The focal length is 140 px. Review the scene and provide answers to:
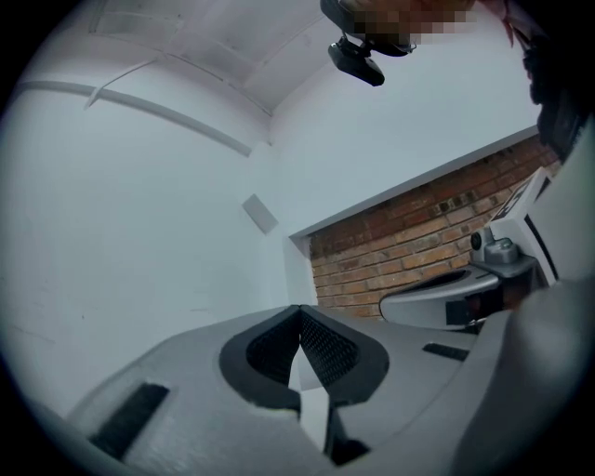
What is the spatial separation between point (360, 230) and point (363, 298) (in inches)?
13.34

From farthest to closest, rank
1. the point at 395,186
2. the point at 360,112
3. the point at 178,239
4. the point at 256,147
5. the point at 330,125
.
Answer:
the point at 256,147 > the point at 330,125 > the point at 360,112 > the point at 178,239 > the point at 395,186

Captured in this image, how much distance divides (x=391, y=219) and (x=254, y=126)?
55.38 inches

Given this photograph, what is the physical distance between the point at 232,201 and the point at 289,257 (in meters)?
0.474

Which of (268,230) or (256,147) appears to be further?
(256,147)

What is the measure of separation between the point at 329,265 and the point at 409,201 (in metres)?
0.516

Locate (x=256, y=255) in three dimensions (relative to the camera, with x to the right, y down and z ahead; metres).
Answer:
(-0.238, 0.101, 0.776)

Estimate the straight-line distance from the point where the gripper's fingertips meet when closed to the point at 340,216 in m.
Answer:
0.594

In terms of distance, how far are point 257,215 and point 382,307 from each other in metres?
0.793

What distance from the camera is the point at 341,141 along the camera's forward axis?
0.654 meters

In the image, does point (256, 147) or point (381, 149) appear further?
point (256, 147)

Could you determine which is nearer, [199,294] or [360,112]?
[199,294]

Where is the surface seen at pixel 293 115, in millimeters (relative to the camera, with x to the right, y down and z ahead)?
(-44, -1130, 1060)

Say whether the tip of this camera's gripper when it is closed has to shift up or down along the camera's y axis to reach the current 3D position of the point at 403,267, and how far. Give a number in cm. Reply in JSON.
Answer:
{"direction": "down", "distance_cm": 7.5}

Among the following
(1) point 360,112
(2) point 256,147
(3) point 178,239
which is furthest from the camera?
(2) point 256,147

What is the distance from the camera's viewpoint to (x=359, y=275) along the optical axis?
63.9 centimetres

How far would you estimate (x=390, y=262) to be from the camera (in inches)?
21.76

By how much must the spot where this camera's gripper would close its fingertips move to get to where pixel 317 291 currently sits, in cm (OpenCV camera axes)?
(10.5, 26.1, 67.0)

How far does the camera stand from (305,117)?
0.925 m

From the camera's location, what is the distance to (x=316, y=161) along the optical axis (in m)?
0.749

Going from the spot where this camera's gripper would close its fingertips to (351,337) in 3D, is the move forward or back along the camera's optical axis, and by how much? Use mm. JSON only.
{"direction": "back", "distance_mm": 55}

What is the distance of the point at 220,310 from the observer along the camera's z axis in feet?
1.741

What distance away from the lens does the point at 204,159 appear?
0.709m

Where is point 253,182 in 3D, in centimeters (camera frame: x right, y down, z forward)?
(-26.6, -32.6, 78.2)

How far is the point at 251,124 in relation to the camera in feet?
3.576

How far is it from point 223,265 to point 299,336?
63.3 centimetres

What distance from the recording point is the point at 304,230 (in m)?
0.745
